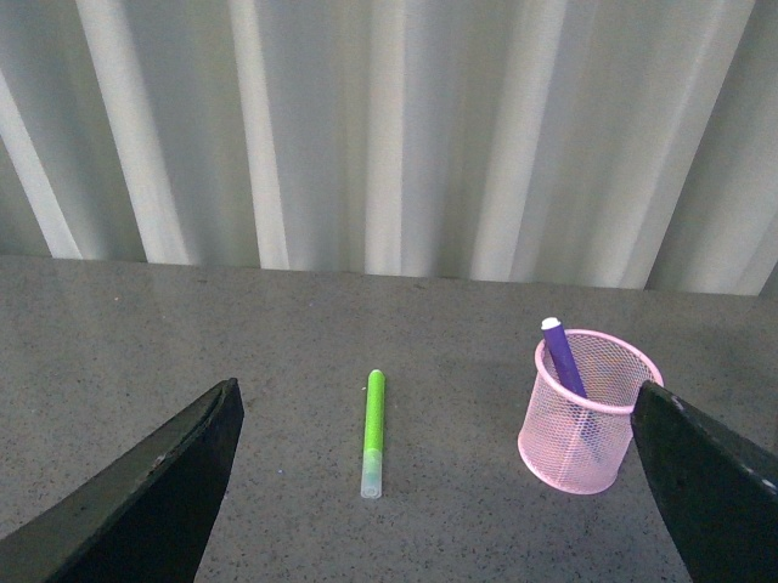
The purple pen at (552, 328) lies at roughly 14.4 inches from the camera.
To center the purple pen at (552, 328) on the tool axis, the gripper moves 4.5 inches right and 5.3 inches down.
